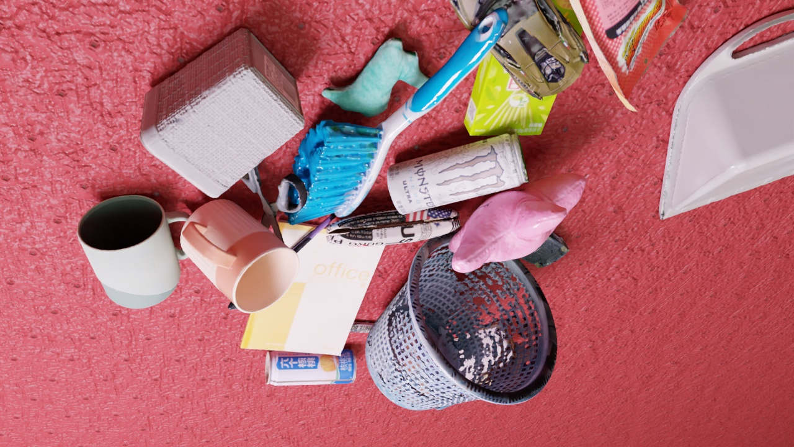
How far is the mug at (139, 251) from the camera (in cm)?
62.6
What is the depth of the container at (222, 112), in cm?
51.0
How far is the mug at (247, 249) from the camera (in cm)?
60.1
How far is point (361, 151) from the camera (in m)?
0.516
